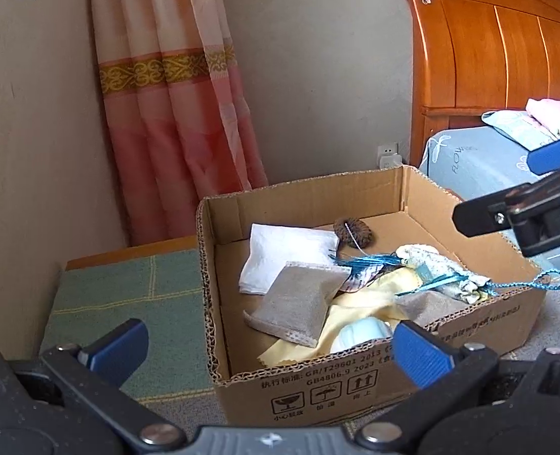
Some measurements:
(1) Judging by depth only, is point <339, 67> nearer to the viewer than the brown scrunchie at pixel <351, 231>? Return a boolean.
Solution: false
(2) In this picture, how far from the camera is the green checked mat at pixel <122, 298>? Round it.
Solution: 36 cm
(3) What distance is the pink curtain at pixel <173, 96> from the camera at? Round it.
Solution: 72 cm
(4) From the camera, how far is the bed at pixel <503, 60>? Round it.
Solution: 107 cm
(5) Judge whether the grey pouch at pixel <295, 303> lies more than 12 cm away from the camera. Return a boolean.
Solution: true
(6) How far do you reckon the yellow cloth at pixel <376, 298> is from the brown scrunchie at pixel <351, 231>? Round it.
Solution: 11 cm
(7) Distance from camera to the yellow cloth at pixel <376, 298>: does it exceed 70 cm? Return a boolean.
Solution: false
